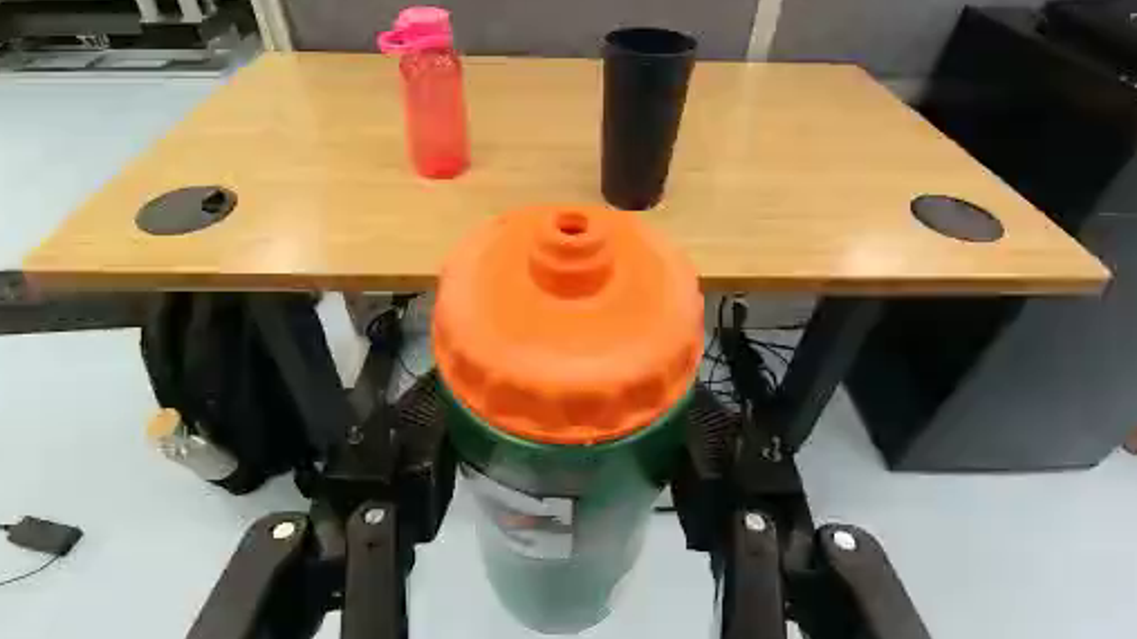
### The orange cap less wide than 0.09 meters?
Yes.

### For a two-finger grasp, how wide is the black cup in meters?
About 0.074 meters.

### which is nearer, the orange cap or the pink bottle
The orange cap.

### Report the longest visible dimension of the black cup. (Unit: meters)
About 0.179 meters.

### What's the camera's distance to the black cup in meters?
About 0.474 meters.

